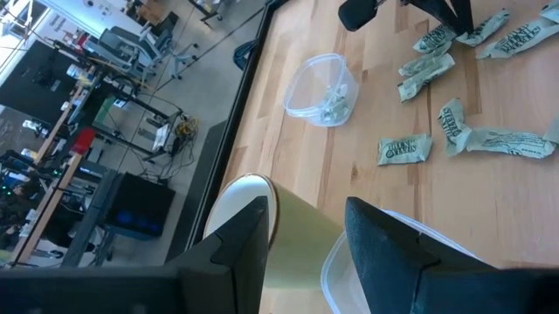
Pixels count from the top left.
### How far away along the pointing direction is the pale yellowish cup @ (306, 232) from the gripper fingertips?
Around 10.6 cm

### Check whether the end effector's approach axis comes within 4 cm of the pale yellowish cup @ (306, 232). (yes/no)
No

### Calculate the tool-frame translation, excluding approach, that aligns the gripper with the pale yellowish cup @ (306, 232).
1.0 cm to the right, 8.3 cm down

